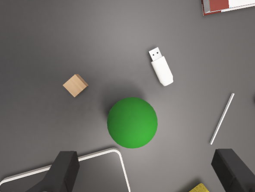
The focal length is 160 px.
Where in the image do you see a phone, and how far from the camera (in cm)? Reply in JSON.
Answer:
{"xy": [90, 180], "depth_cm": 19.7}

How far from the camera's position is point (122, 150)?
20.5 centimetres

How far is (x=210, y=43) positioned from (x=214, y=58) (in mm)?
18

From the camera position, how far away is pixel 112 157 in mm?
195

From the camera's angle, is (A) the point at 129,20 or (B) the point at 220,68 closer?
(A) the point at 129,20

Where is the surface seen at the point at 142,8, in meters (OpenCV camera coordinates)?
(0.017, -0.099, 0.182)

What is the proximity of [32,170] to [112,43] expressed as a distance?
173mm

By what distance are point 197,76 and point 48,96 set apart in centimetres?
17.8

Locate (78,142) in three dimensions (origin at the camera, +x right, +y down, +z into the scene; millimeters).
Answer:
(-59, 56, 197)

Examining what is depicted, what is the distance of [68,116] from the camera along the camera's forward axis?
0.19m

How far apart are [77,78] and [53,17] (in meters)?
0.07

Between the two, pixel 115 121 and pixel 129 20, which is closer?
pixel 115 121

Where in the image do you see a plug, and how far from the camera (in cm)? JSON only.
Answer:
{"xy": [160, 67], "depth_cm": 18.4}

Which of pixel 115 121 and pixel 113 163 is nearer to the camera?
pixel 115 121

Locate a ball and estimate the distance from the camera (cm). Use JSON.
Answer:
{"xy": [132, 122], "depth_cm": 14.6}

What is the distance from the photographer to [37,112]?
0.612ft

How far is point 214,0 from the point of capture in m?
0.18

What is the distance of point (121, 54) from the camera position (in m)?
0.19

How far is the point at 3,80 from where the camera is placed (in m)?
0.18

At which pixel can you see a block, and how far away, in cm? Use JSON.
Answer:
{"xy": [75, 85], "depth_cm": 17.0}

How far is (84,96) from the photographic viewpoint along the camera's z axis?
189mm
